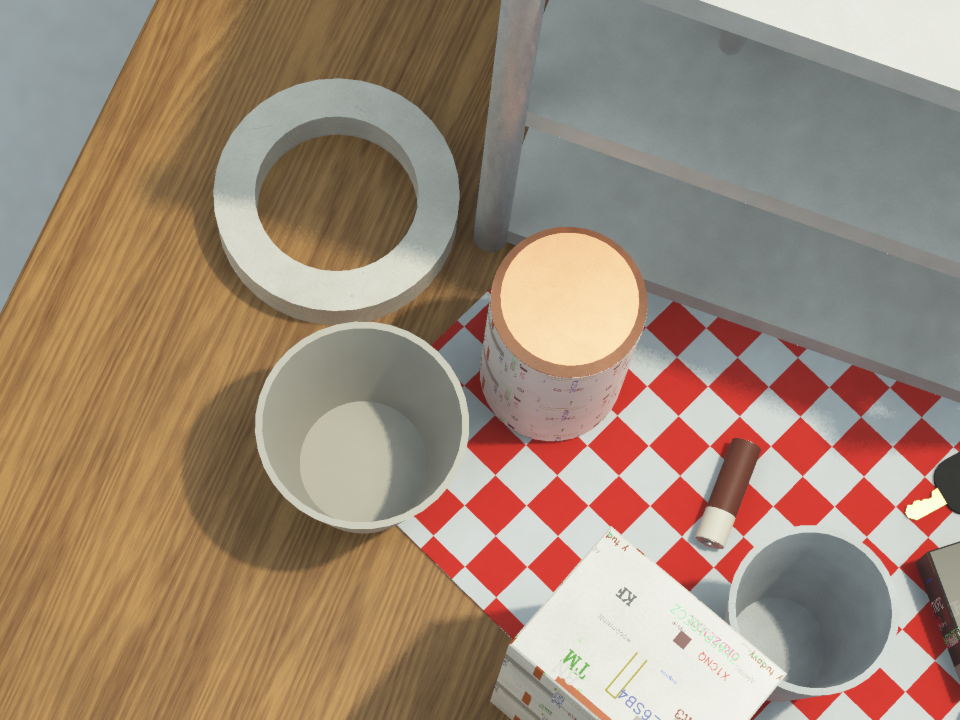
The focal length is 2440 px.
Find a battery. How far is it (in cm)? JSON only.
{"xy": [728, 493], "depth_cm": 110.9}
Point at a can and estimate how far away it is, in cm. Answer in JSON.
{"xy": [561, 332], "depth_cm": 101.4}
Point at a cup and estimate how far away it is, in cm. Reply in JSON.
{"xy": [815, 609], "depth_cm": 109.9}
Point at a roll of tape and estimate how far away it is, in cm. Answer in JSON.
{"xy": [304, 123], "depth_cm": 114.1}
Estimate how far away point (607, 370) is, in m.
1.02
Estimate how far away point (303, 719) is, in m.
1.09
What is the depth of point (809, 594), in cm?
109.1
